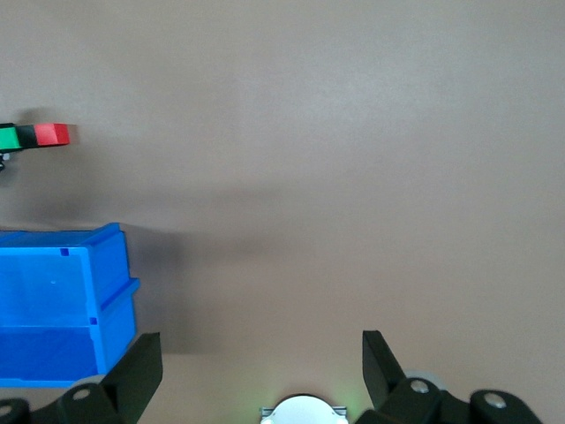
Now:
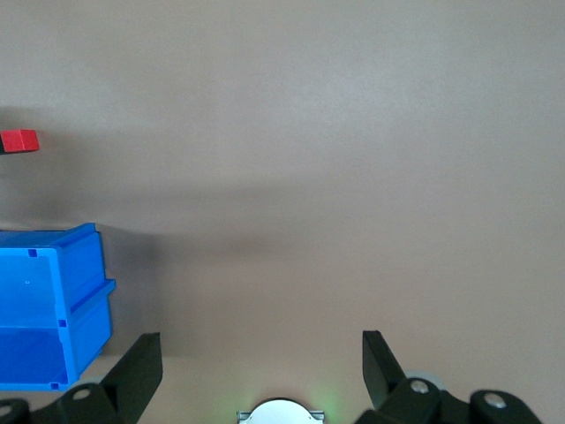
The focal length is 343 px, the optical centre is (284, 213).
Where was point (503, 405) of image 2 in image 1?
on the gripper
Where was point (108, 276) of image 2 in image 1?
[132, 275]
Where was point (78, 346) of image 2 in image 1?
[107, 344]
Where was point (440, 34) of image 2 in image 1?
[461, 30]
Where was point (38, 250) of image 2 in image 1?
[70, 249]
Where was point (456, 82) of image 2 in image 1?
[478, 77]
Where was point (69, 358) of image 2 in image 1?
[99, 355]
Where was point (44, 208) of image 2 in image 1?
[69, 208]
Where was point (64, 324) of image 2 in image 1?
[94, 322]
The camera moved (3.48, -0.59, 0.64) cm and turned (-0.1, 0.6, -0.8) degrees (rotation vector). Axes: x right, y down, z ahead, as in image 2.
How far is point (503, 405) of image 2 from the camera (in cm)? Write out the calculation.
Same point in image 1: it moves with the camera, so can't triangulate
Depth ≈ 9.2 cm
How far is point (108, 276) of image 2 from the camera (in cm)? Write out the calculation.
Same point in image 1: (132, 275)
Lens distortion: small
Corrected for the turn = (132, 275) rotated by (0.1, -0.6, 0.8) degrees = (127, 273)
Disparity in x = 127 - 108 = 19 px
Pixels from centre = 127 - 284 = -157 px
Depth = (focal length · move right - pixels from centre · move ahead) / disparity = (343 · 3.48 - (-157) · 0.64) / 19 = (1193.64 - (-100.48)) / 19 = 1294.12 / 19 = 68.1 cm
